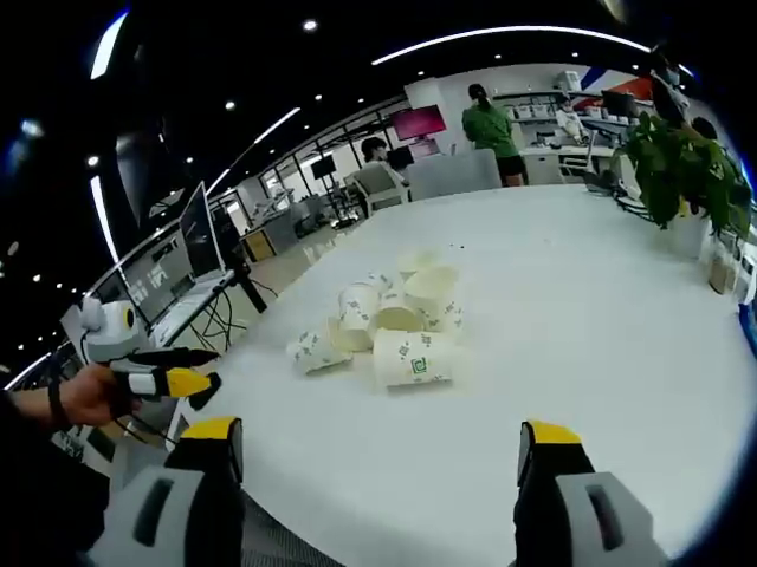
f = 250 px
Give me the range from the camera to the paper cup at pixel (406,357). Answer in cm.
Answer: 25.8 centimeters
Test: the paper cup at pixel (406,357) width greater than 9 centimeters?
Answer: no
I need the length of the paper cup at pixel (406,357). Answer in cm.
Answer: 8.5 centimeters
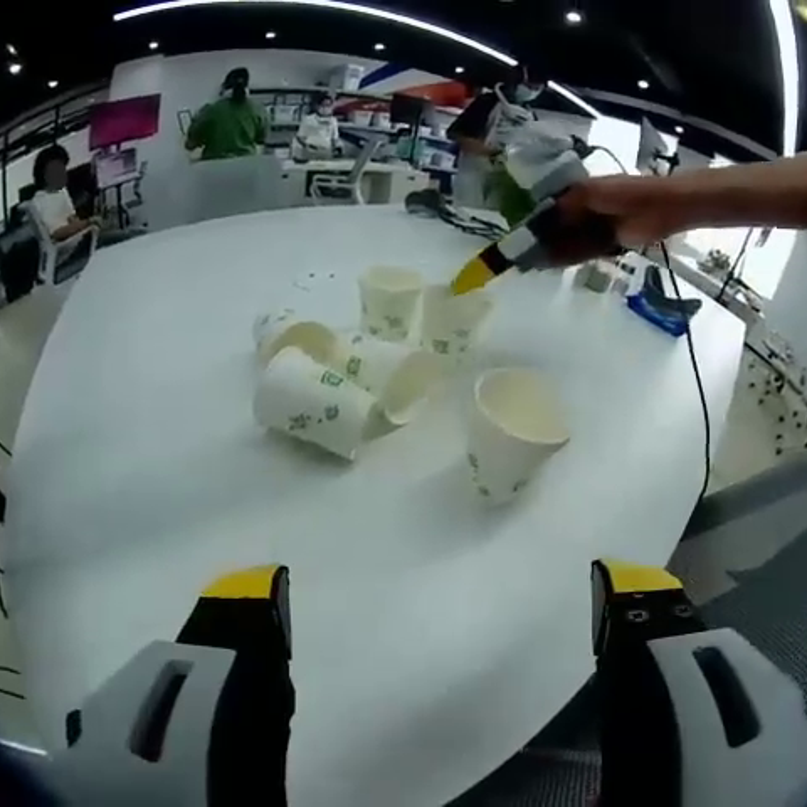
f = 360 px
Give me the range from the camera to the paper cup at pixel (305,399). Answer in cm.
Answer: 24.6 centimeters
